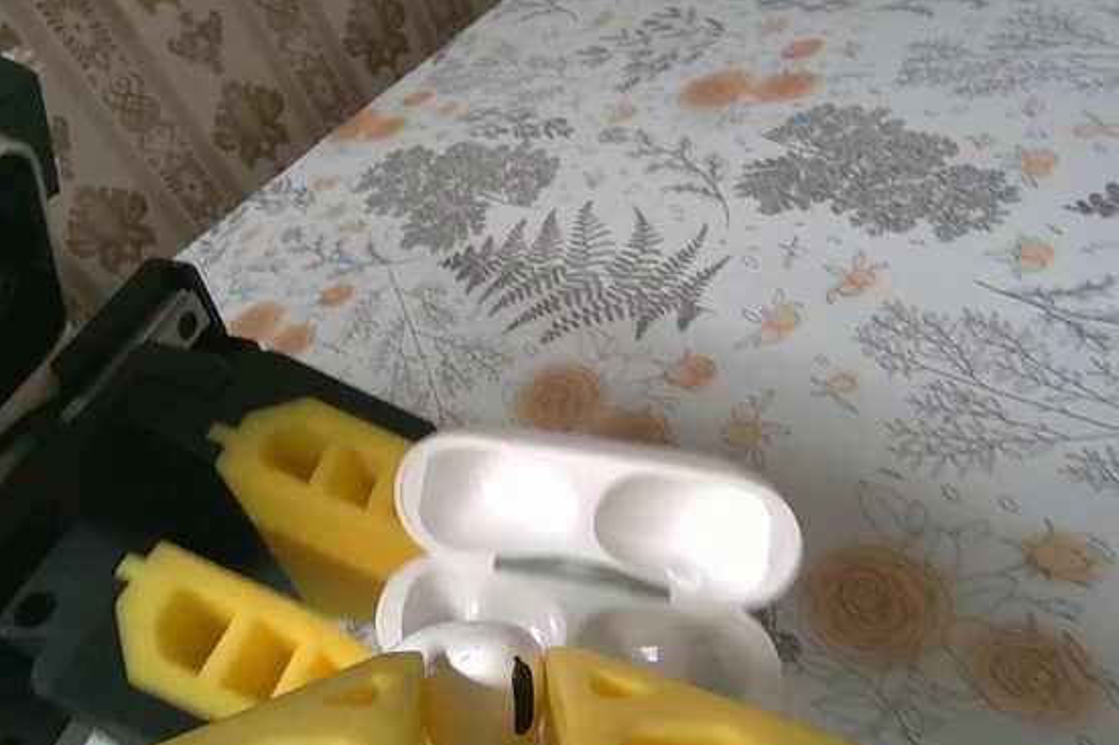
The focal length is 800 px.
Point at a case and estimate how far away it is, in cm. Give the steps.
Pixel: (634, 553)
Edges: (407, 530), (786, 588)
Size in pixels = sqrt((786 - 407)^2 + (588 - 530)^2) = 383 px
True size: about 5.7 cm
Depth = focal length * true size / size in pixels = 800 * 5.7 / 383 = 11.9 cm
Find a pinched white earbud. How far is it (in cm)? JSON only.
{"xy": [484, 668], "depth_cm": 8.6}
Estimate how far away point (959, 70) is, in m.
0.396
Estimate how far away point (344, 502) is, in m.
0.133
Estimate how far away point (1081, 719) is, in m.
0.203
